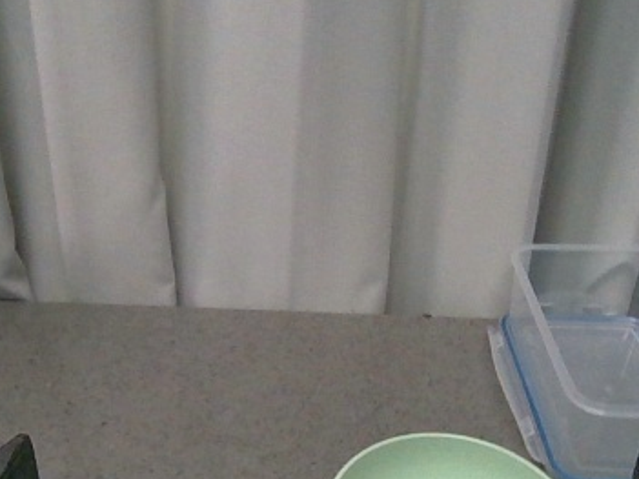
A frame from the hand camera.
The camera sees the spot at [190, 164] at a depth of 61.0cm.
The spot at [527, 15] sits 55.2cm from the camera.
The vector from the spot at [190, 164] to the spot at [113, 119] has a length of 7.3cm.
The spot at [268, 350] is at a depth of 60.6cm.
